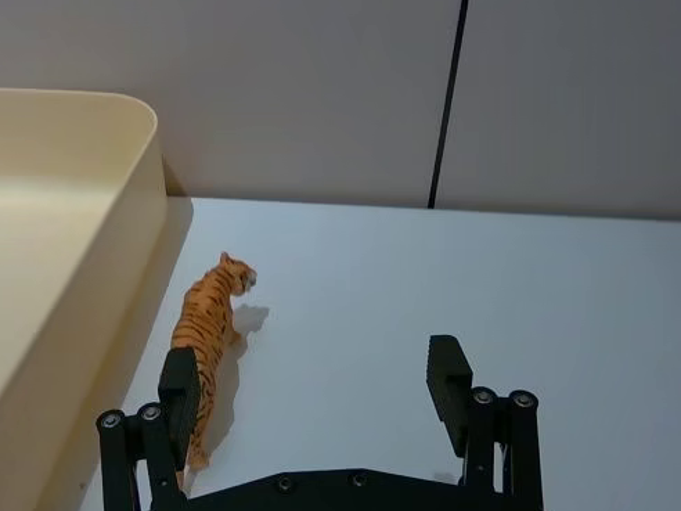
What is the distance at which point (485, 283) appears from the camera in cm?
35.1

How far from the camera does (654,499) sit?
0.256m

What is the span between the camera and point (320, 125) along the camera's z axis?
1.189 ft

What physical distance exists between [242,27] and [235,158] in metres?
0.098

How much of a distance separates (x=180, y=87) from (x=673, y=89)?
11.73 inches

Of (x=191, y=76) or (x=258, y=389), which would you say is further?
(x=191, y=76)

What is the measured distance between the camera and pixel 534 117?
0.346 metres

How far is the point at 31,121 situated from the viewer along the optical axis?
1.178ft

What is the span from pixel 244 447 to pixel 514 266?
0.673ft

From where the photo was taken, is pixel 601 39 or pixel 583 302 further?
pixel 583 302

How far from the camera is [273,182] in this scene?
40.1 cm

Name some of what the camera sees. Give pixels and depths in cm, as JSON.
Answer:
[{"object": "toy tiger", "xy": [205, 333], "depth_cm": 25.3}]

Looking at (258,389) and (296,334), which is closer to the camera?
(258,389)

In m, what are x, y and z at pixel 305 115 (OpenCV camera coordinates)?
(-0.024, -0.093, 0.358)

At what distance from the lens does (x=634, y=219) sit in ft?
1.305

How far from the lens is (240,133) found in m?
0.371

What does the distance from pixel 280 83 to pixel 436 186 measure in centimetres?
13.2

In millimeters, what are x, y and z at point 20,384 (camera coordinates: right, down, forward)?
(-119, 48, 193)
